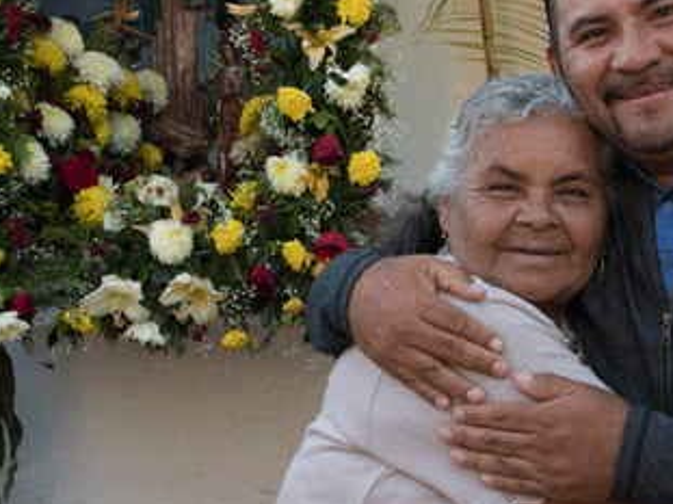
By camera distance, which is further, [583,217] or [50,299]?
[50,299]

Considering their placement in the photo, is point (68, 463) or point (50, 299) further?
point (68, 463)

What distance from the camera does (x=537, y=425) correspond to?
49.0 inches

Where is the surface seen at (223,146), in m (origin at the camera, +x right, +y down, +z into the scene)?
(-0.30, -0.29, 3.17)

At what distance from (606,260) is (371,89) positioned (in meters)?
1.43

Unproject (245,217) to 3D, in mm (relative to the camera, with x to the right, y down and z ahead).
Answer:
(-220, -86, 2867)

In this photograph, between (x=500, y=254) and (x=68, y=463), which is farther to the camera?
(x=68, y=463)

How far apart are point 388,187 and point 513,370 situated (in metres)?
1.62

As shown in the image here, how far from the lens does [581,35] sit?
147 cm

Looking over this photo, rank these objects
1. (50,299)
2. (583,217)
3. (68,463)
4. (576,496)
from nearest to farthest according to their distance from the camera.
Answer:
(576,496)
(583,217)
(50,299)
(68,463)

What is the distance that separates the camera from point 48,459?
351 centimetres

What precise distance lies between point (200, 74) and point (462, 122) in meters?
1.91

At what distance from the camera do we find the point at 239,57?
318 cm

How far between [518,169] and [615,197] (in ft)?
0.48

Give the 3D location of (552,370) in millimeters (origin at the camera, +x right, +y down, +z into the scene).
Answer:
(251, 137, 1326)

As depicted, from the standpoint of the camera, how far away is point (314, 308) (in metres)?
1.58

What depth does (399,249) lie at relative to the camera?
66.1 inches

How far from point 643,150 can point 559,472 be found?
0.45 meters

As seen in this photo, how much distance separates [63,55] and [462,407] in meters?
2.10

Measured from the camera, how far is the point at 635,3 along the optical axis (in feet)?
4.67

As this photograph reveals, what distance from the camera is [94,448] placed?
3.52m

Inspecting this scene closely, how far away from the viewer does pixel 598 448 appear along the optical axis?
1235 millimetres

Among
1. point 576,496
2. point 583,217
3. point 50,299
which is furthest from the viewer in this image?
point 50,299
